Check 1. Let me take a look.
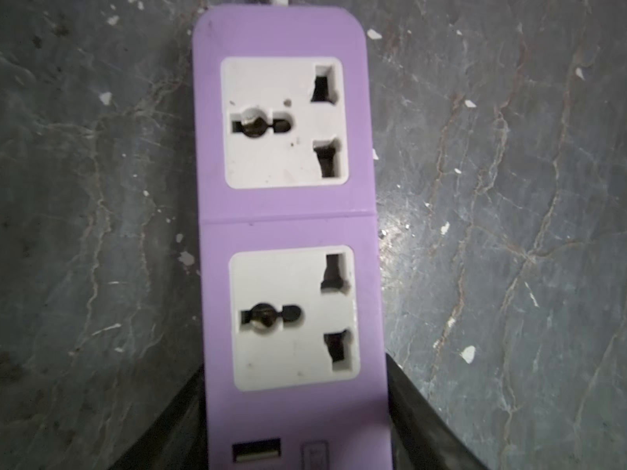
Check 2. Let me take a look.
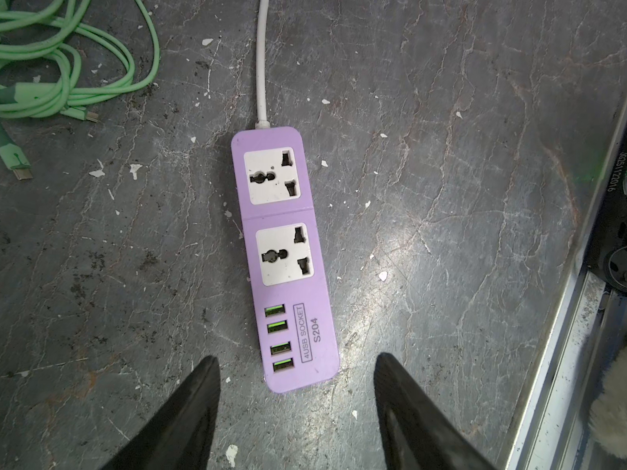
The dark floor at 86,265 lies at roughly 6.7 inches from the camera.
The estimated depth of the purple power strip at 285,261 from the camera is 6.7 inches.
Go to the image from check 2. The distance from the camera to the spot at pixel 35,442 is 6.3 inches.
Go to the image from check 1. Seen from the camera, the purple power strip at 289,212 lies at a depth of 2.8 inches.
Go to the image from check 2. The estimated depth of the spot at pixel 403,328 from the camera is 8.6 inches.
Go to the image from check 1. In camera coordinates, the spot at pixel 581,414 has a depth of 5.9 inches.
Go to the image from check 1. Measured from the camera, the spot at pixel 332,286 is 3.0 inches away.
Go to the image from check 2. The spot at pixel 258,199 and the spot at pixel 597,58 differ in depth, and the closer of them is the spot at pixel 258,199.
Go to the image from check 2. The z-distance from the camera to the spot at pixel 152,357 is 7.0 inches.
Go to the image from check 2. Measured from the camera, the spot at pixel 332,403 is 7.9 inches away.
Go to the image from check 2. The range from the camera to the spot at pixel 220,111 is 7.8 inches.
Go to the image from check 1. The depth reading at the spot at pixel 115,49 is 3.4 inches.
